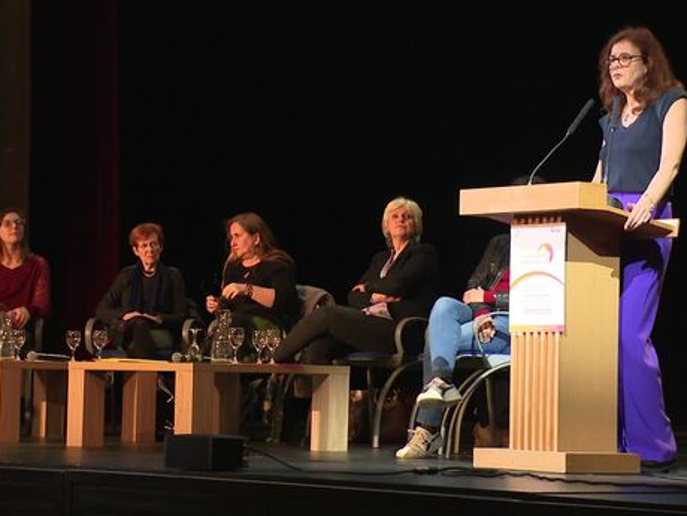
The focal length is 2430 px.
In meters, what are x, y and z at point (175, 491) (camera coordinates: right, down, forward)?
(-0.42, 0.59, 6.10)

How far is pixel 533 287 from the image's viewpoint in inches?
256

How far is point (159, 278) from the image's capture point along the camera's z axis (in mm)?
10484

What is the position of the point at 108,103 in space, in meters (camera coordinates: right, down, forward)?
(-1.21, -0.79, 12.52)

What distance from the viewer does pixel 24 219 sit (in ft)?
38.7

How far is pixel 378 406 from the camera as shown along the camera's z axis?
30.0 ft

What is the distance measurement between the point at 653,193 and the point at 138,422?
3306 millimetres

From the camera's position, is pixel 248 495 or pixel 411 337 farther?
pixel 411 337

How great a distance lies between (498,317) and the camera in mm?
8428

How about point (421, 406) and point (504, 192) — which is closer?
point (504, 192)

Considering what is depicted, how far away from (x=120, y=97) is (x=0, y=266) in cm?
236

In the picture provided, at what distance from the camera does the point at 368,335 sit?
9278 mm

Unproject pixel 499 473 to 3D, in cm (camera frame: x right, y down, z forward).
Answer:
(40, 55, 618)

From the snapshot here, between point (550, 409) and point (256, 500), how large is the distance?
935mm

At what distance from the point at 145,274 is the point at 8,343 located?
1.50m

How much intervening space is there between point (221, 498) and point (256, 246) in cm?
424

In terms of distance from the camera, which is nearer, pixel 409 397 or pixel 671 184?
pixel 671 184

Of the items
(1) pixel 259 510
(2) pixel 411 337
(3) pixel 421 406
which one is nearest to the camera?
(1) pixel 259 510

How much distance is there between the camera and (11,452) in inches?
300

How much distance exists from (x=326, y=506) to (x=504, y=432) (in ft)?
10.3

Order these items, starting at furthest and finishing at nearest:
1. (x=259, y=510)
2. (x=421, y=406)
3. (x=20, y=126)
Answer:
1. (x=20, y=126)
2. (x=421, y=406)
3. (x=259, y=510)

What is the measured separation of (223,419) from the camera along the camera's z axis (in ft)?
27.4

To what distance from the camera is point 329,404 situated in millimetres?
8577
